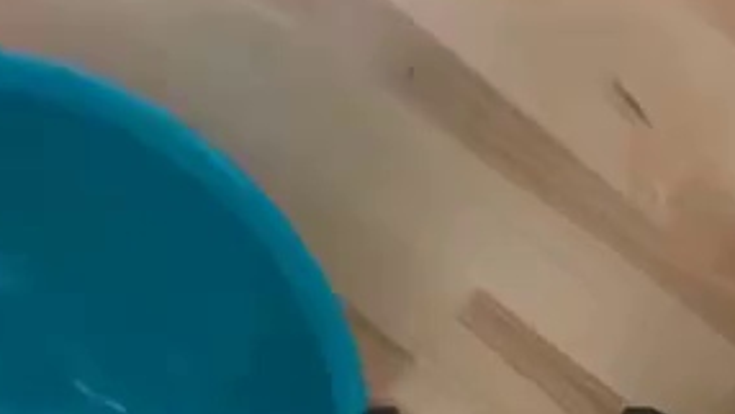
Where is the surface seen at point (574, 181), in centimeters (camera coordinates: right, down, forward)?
(5.4, -0.7, 21.6)

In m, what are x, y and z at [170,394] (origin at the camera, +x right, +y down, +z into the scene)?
(-0.056, 0.054, 0.243)

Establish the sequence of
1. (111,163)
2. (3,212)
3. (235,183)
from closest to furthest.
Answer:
(235,183), (111,163), (3,212)

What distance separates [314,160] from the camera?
228mm

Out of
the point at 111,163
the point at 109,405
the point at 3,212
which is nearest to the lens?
the point at 111,163

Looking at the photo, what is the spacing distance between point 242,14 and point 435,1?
49mm

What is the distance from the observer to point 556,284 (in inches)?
8.82

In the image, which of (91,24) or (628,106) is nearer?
(628,106)

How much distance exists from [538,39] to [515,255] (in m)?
0.06

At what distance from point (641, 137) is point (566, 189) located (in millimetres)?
23

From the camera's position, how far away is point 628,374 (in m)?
0.23

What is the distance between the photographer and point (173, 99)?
0.23m

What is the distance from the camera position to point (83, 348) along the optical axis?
24.6cm

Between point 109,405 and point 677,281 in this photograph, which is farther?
point 109,405

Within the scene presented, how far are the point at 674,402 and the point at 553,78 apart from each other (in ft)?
0.32

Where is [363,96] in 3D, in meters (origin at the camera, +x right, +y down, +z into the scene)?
(0.000, -0.028, 0.221)

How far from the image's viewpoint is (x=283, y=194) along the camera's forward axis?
0.762ft

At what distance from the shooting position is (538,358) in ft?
0.76

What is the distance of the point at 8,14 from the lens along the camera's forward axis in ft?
0.77

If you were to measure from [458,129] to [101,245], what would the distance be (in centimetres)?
9.9

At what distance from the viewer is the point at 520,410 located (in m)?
0.24

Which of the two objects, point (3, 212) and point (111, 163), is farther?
point (3, 212)

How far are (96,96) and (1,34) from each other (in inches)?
3.49
